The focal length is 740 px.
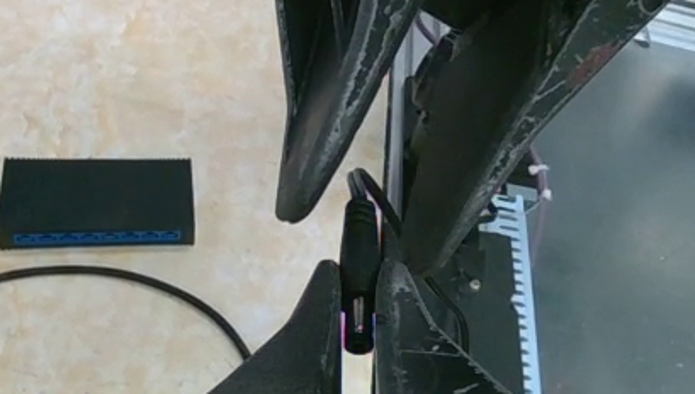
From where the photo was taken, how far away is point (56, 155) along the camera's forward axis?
0.60 metres

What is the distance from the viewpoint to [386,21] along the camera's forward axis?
14.2 centimetres

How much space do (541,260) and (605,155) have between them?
6.43 inches

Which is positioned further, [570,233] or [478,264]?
[570,233]

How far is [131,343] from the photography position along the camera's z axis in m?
0.53

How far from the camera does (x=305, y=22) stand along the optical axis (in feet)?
0.59

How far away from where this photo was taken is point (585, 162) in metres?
0.72

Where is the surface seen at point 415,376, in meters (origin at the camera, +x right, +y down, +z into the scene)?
(0.008, 0.022, 0.089)

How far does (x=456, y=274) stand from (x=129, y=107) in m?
0.32

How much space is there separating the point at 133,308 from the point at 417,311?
1.515ft

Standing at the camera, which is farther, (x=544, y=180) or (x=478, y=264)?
(x=544, y=180)

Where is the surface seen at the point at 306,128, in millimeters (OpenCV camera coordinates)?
(-9, -15, 156)

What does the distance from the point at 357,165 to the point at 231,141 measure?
0.11m

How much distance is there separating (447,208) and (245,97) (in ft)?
1.79

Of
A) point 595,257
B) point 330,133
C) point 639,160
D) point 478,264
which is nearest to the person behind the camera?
point 330,133

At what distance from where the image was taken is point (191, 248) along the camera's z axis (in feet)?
1.90

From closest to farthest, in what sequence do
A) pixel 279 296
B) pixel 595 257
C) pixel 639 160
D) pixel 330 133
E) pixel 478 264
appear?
pixel 330 133 → pixel 279 296 → pixel 478 264 → pixel 595 257 → pixel 639 160

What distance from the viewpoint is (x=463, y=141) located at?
0.17 meters

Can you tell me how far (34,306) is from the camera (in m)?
0.53

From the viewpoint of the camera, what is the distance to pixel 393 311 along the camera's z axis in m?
0.11

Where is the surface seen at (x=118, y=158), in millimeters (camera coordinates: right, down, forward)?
(-180, -30, 580)

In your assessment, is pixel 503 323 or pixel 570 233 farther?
pixel 570 233

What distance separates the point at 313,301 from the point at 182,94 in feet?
1.90
